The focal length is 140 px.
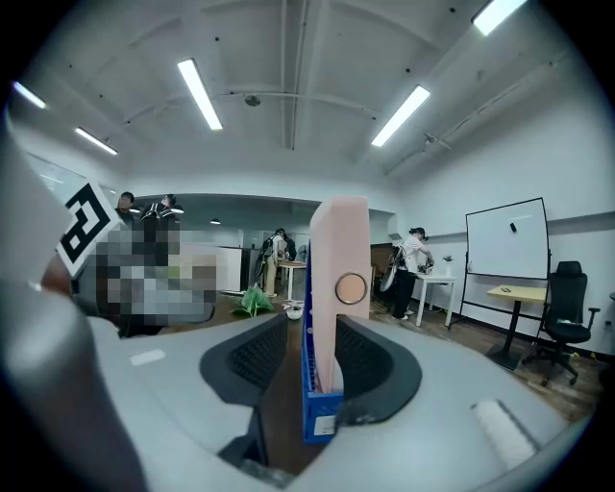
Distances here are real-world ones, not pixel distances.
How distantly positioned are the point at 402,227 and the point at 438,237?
983 millimetres

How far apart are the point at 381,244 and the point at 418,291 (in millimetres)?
1596

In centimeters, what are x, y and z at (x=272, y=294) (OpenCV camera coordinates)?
(-77.1, 101.7, 279.9)

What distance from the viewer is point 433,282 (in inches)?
64.86

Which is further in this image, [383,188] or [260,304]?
[383,188]

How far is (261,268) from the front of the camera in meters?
2.73

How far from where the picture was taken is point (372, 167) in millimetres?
3137

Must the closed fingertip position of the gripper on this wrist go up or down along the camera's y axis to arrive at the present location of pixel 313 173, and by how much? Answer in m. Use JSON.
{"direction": "up", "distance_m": 1.586}

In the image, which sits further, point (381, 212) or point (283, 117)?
point (381, 212)

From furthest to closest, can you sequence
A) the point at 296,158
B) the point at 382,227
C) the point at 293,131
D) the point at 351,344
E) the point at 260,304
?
1. the point at 382,227
2. the point at 296,158
3. the point at 293,131
4. the point at 260,304
5. the point at 351,344

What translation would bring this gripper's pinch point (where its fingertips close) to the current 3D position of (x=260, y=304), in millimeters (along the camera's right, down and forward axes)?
(-200, 197, 458)

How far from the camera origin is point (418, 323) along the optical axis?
1672 mm

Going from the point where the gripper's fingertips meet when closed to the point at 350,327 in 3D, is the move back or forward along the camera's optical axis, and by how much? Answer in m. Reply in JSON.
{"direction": "back", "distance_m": 0.019}

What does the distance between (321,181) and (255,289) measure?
2883 mm

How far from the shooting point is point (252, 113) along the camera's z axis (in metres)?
2.07

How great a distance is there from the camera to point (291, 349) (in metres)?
0.35

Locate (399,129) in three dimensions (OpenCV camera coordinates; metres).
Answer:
(1.544, -2.007, 1.898)

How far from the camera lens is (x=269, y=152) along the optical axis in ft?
9.35

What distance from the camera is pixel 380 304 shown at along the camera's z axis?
8.706 ft

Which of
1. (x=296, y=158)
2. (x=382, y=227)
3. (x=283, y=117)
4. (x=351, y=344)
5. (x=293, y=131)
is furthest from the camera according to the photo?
(x=382, y=227)

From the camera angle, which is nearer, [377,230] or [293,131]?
[293,131]

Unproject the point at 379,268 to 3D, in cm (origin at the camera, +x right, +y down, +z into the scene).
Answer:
(194.0, 68.9, 386.4)

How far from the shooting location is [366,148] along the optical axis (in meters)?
2.52

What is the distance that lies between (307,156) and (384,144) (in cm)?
166.7

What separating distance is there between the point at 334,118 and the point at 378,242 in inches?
127.95

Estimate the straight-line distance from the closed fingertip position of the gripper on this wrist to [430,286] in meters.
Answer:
3.17

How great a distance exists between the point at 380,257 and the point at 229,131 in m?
4.88
